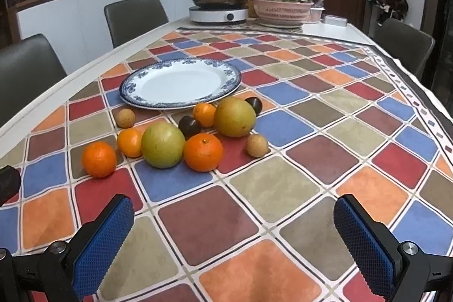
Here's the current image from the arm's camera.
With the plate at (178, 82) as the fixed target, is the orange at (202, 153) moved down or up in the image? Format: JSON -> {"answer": "up"}
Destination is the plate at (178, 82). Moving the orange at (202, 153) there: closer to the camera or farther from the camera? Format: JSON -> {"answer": "farther"}
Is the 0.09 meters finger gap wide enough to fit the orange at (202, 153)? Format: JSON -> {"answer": true}
